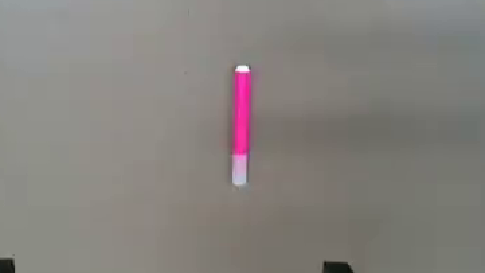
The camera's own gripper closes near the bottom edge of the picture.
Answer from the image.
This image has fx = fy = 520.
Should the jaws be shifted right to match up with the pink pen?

yes

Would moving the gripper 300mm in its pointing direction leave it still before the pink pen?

yes

